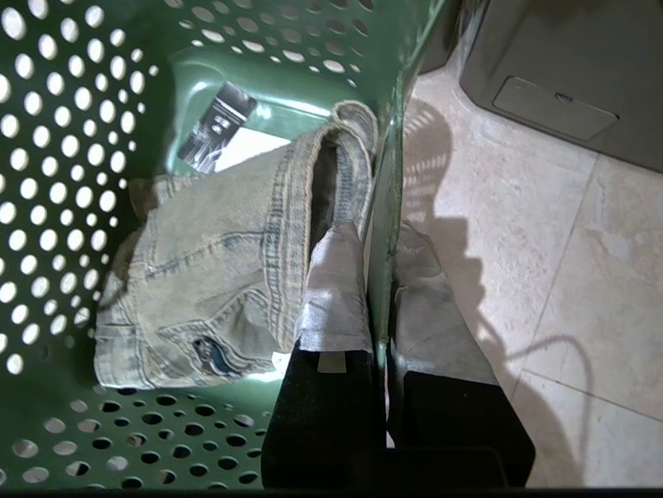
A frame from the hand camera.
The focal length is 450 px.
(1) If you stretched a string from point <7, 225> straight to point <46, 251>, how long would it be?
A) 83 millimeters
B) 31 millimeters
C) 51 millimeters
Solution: B
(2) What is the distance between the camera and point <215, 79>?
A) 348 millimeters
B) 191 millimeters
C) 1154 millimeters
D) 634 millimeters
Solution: A
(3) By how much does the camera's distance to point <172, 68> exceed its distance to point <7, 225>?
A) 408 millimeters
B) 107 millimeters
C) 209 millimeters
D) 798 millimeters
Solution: B
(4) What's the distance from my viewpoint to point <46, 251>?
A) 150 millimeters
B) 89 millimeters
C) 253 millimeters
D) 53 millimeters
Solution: C
